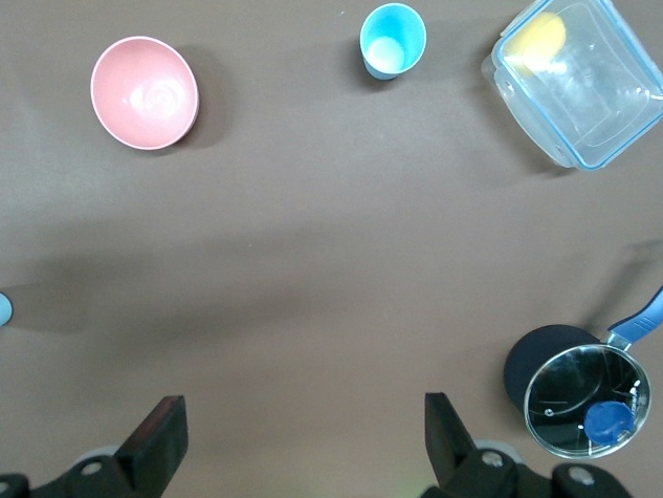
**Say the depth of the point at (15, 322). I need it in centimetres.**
Depth: 63.4 centimetres.

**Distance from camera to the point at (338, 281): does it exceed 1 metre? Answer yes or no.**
no

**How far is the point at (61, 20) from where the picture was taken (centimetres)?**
Close to 54.8 centimetres.

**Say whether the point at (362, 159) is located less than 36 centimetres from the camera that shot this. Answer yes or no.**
no

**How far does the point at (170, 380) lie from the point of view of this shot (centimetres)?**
Close to 64.8 centimetres.

